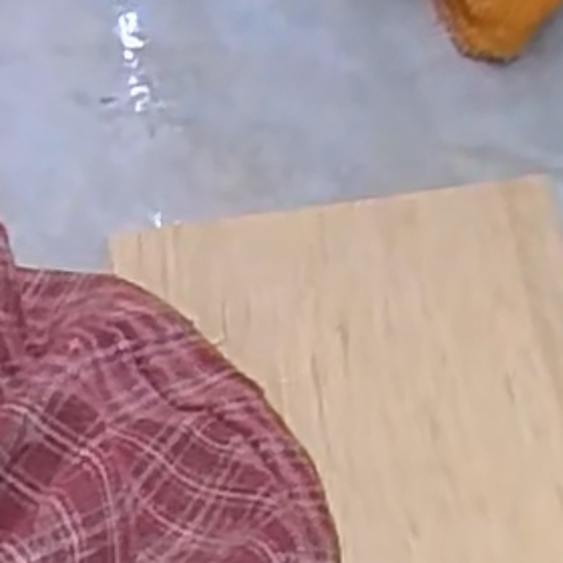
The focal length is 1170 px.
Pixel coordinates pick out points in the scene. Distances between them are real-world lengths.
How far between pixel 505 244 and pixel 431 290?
0.068 ft

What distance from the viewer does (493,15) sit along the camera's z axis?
0.357m

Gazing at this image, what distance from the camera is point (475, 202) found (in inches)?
10.60

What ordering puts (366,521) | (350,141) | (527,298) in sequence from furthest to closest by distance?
(350,141), (527,298), (366,521)

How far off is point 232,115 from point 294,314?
12.2 cm

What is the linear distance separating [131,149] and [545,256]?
0.144 metres

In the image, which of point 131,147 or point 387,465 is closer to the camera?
point 387,465

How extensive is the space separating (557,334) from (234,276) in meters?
0.070

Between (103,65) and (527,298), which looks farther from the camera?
(103,65)

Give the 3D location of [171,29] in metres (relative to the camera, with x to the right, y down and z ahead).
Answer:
(-0.035, -0.081, 0.373)

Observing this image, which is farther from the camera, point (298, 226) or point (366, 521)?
point (298, 226)

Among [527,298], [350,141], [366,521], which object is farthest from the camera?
[350,141]

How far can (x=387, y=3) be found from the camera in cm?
37.5

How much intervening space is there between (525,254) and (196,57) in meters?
0.147

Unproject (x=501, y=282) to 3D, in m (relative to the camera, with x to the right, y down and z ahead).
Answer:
(0.048, 0.000, 0.260)

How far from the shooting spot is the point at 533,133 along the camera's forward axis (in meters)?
0.362

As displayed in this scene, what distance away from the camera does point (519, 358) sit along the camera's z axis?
0.253m

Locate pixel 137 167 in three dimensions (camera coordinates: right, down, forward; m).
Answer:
(-0.043, -0.034, 0.348)

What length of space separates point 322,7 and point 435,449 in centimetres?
18.1

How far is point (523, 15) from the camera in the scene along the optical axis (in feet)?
1.168

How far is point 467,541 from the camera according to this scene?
236 millimetres

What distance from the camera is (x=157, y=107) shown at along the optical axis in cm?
36.2

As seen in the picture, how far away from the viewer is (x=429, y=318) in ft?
0.840
